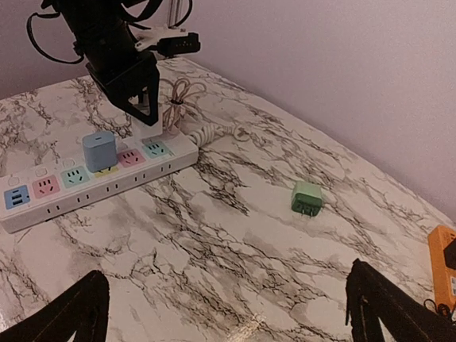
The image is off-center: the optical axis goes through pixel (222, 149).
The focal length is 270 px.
<question>In cm, what are the coordinates of the power strip in a camera-aligned frame (x forward, y right, z down) whose origin is the gripper's fingertip point?</question>
<answer>(24.1, -14.7, -0.2)</answer>
